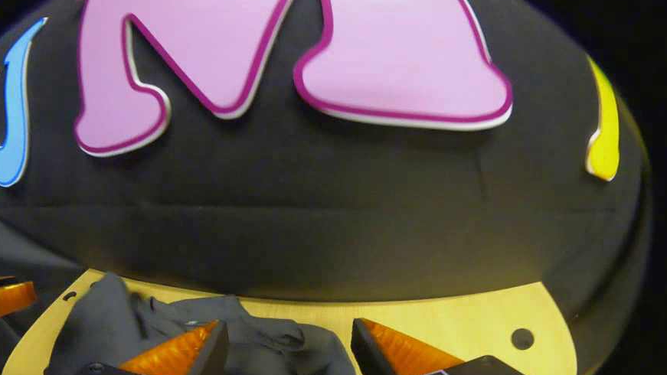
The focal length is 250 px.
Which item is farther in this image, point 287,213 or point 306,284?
point 306,284

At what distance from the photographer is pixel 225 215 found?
23.1cm

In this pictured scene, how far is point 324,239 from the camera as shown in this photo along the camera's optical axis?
0.263 metres

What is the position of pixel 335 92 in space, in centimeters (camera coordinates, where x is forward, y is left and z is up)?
(16.7, -0.4, 7.8)

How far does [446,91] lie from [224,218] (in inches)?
9.74

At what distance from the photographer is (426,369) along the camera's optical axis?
7.3cm

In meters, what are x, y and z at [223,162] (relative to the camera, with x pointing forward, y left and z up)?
(0.194, 0.092, 0.026)

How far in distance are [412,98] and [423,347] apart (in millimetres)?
183

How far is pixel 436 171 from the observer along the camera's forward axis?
0.215 metres

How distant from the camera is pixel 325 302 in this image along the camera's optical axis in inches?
14.85

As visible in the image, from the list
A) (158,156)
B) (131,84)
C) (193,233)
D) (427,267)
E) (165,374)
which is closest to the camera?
(165,374)

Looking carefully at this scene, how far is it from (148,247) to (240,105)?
269 mm

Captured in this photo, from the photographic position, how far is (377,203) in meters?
0.234

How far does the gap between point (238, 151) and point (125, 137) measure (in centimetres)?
10.8

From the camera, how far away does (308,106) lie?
0.173 meters

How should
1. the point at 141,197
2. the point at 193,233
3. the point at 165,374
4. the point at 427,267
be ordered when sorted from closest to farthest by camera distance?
1. the point at 165,374
2. the point at 141,197
3. the point at 193,233
4. the point at 427,267

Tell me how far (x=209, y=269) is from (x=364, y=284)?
22.8 cm

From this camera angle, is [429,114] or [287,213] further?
[287,213]

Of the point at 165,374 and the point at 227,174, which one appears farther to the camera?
the point at 227,174

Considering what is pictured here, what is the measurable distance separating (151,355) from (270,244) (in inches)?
7.87

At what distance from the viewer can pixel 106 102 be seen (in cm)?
13.4

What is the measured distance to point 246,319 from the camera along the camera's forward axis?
30.8 centimetres

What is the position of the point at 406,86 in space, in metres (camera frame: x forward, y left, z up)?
(0.167, -0.057, 0.087)
